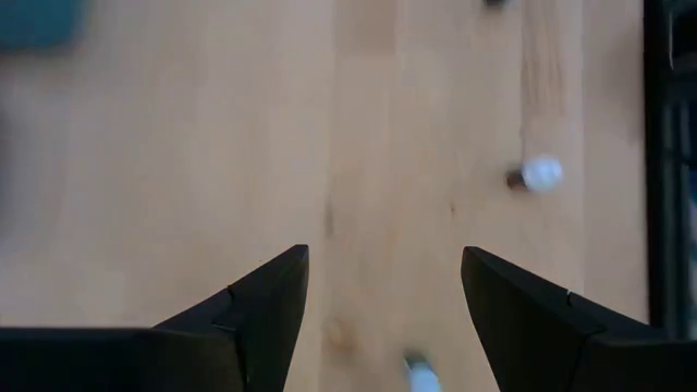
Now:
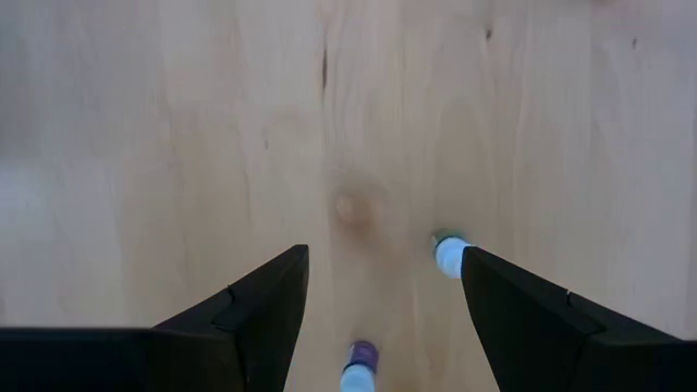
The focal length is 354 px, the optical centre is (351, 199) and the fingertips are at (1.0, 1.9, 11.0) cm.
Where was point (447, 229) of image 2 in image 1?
[414, 351]
